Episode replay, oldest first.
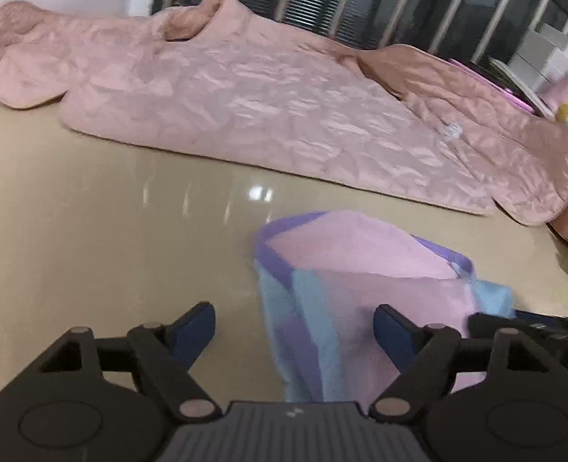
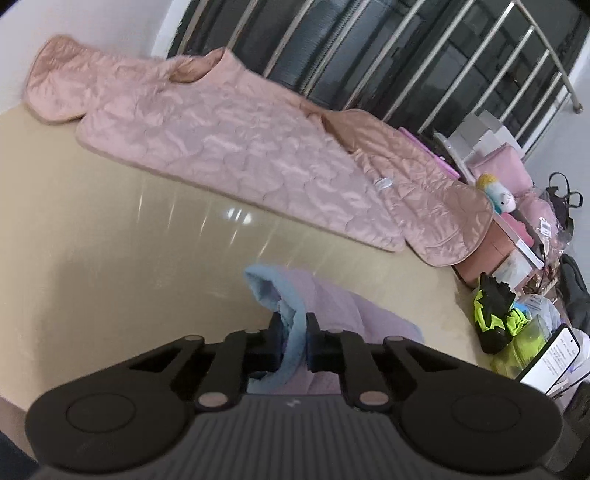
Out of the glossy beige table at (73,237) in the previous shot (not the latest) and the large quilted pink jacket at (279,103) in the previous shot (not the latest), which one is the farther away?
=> the large quilted pink jacket
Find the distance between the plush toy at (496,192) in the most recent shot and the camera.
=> 49.6 cm
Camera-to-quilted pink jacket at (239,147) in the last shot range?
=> 38.3 cm
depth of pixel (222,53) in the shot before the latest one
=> 48.8 cm
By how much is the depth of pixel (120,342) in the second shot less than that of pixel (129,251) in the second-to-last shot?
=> 3.8 cm
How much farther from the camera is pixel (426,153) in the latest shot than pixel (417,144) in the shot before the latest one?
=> 16.7 cm
